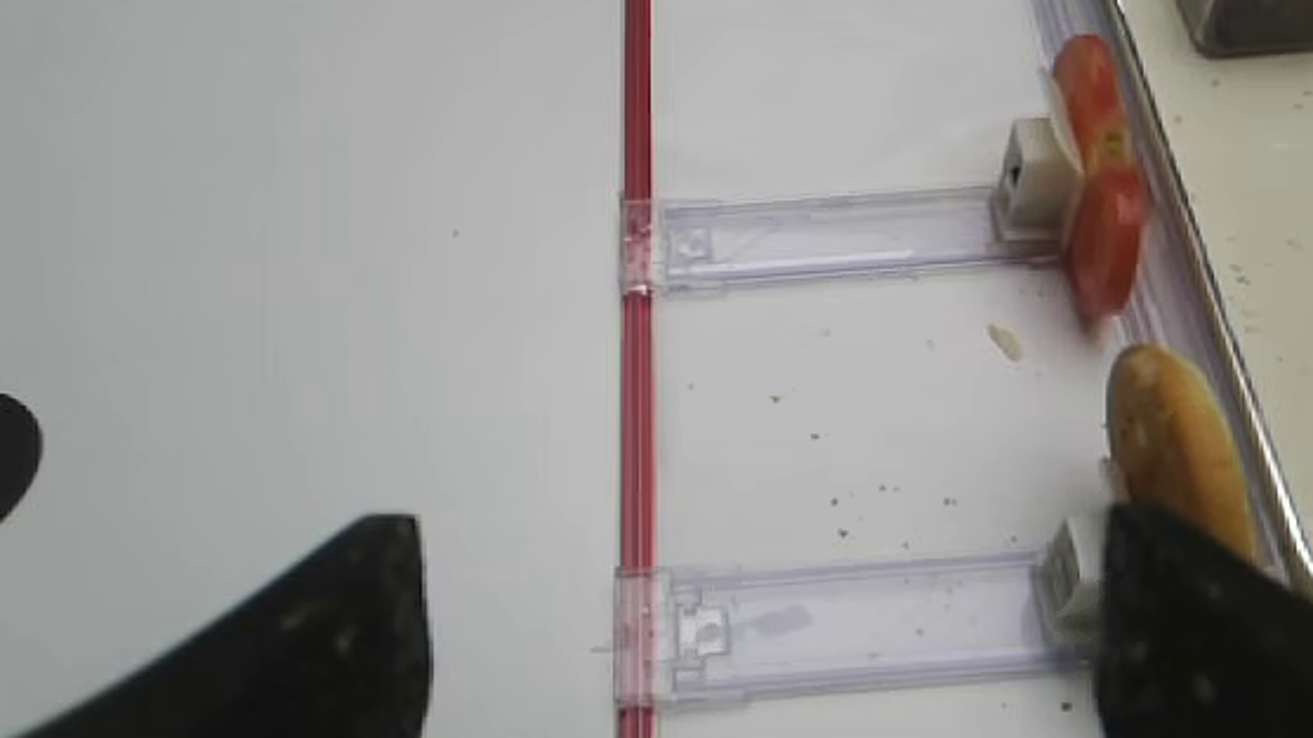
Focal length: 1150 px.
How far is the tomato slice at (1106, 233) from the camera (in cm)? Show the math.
Physical span: about 4.9 cm
Opposite edges: (1089, 321), (1119, 168)
Span in pixels = sqrt((1119 - 1089)^2 + (321 - 168)^2) = 156 px
Distance from the camera = focal length * physical span / span in pixels = 1150 * 4.9 / 156 = 36.1 cm
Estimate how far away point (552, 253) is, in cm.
40.9
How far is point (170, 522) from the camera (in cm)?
35.9
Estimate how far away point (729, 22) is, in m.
0.470
